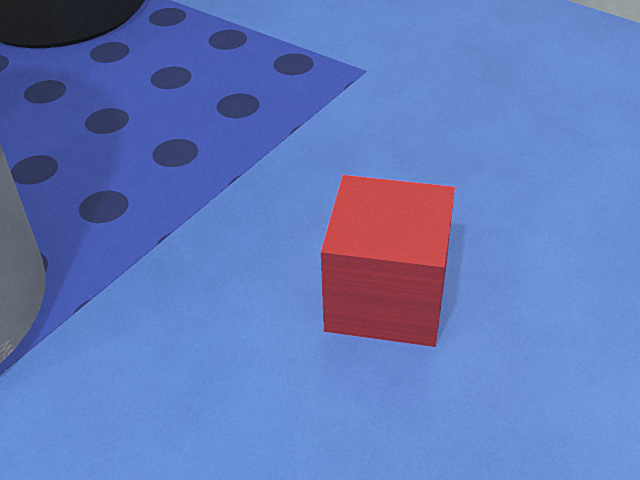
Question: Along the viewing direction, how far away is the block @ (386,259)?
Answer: 210mm

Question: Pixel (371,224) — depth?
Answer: 220mm

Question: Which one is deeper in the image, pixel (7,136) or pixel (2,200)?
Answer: pixel (7,136)

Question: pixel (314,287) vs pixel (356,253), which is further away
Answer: pixel (314,287)

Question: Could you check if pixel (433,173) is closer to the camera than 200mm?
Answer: no

